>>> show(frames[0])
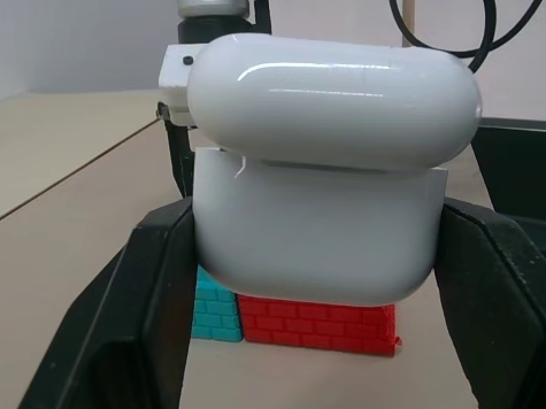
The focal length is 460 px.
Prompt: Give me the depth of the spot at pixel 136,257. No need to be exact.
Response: 72 mm

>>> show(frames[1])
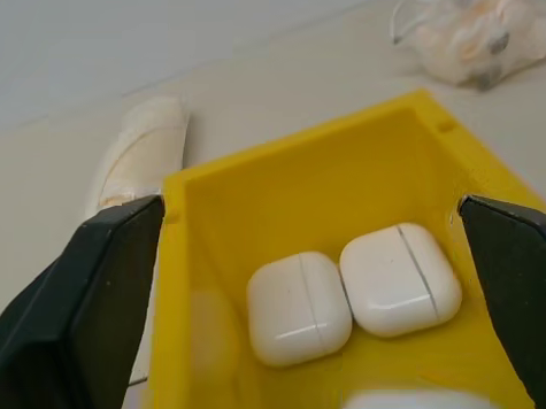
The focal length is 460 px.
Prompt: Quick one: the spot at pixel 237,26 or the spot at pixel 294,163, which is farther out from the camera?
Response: The spot at pixel 237,26

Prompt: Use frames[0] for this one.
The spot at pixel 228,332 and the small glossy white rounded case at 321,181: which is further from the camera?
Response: The spot at pixel 228,332

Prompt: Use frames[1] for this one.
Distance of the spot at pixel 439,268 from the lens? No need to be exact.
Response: 175 mm

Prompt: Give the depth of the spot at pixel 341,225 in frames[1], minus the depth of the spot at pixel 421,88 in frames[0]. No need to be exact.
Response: 131 mm

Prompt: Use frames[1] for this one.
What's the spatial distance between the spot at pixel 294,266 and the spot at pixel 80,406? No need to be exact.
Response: 138 mm

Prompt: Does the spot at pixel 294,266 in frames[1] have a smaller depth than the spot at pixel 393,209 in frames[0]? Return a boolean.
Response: False

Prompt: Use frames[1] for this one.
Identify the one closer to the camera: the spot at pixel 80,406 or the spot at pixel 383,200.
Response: The spot at pixel 80,406

